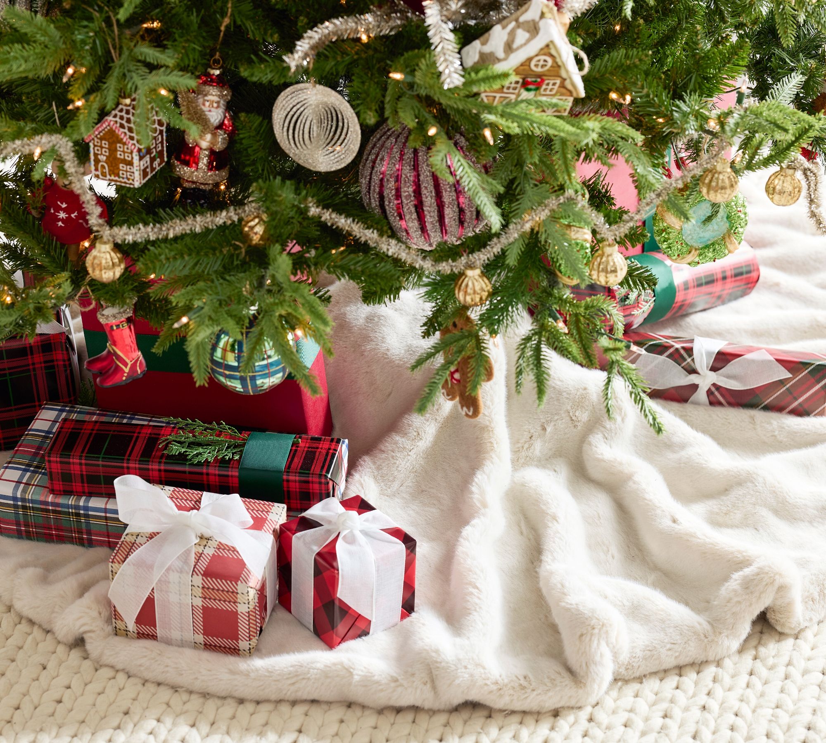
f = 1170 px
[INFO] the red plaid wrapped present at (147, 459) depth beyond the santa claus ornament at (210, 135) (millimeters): 254
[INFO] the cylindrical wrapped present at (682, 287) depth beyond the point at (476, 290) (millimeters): 573
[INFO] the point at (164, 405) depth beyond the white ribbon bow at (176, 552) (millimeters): 253
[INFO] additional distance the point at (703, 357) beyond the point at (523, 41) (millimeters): 543
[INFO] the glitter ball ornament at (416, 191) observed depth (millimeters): 1042
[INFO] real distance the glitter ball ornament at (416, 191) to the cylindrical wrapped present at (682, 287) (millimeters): 726
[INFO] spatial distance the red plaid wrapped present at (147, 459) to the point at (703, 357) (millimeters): 704
